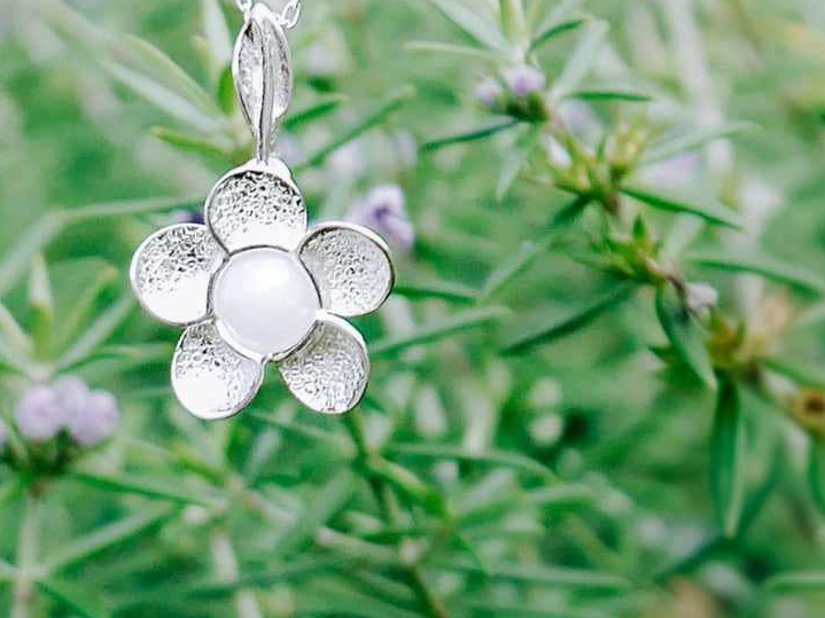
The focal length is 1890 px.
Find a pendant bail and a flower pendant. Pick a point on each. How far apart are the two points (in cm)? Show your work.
Pendant bail: pixel (262, 76), depth ≈ 13.7 cm
Flower pendant: pixel (264, 270), depth ≈ 13.2 cm
Offset in the image plane ≈ 1.4 cm
Depth offset = 13.7 - 13.2 = 0.5 cm
Total distance = √(offset in the image plane² + depth offset²) = √(1.4² + 0.5²) = 1.5 cm
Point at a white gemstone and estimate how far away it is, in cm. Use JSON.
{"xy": [264, 300], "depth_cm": 13.1}
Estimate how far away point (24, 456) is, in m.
0.135
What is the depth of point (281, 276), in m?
0.131
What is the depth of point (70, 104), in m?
0.211
